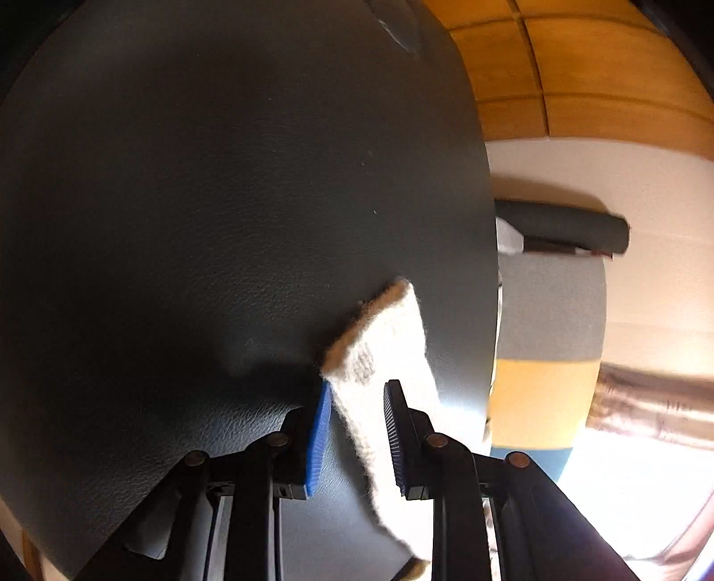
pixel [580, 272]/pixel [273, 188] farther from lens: pixel [580, 272]
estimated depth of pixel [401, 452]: 0.073m
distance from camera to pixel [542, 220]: 0.817m
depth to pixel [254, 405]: 0.095m
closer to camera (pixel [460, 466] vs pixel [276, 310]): pixel [460, 466]
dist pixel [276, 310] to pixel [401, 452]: 0.066m
